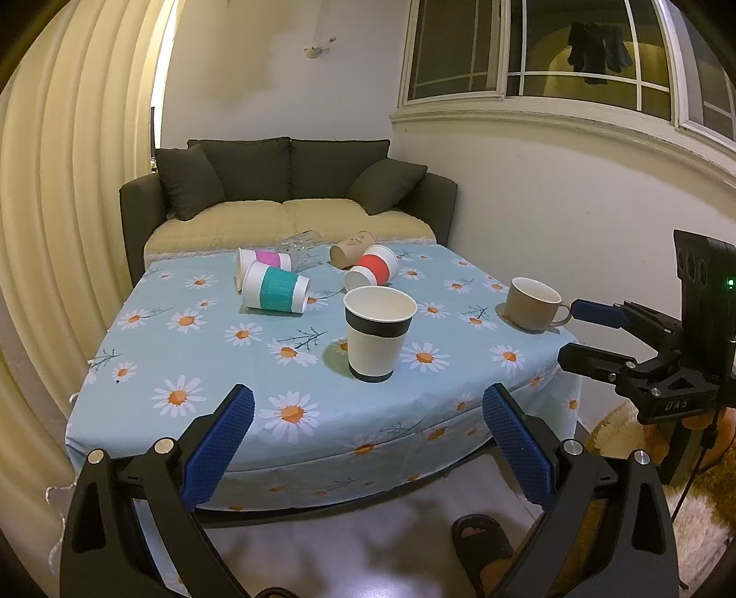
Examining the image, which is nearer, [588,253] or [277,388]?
[277,388]

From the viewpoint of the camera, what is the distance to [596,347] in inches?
23.92

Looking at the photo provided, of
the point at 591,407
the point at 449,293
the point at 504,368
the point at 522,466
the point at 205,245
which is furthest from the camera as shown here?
the point at 205,245

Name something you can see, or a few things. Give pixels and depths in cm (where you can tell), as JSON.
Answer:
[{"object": "pink-sleeved cup", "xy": [263, 261]}, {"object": "light blue daisy cloth", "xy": [193, 350], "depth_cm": 31.5}, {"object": "brown paper cup", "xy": [351, 249], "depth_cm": 56.8}, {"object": "dark sofa", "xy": [286, 193], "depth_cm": 133.7}, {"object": "teal-sleeved cup", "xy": [275, 294], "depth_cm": 38.7}, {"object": "red-sleeved cup", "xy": [372, 272], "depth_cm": 46.1}]

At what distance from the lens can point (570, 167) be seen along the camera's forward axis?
619 millimetres

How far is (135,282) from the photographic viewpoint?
0.78 m

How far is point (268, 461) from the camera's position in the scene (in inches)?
9.49

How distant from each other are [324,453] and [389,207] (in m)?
1.09

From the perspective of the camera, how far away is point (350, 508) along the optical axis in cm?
50.3

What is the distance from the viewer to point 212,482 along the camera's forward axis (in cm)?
6.8

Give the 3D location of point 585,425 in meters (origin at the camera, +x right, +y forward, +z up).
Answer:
(0.677, 0.631, -0.388)

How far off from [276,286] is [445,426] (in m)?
0.30

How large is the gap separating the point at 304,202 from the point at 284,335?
1036mm

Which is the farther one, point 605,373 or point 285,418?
point 285,418

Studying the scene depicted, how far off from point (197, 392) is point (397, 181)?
113.1 centimetres

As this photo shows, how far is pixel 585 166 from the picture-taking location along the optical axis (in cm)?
57.1

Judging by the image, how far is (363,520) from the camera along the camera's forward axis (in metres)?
0.48

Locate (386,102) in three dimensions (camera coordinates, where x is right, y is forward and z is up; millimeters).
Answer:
(109, 1415, 1181)
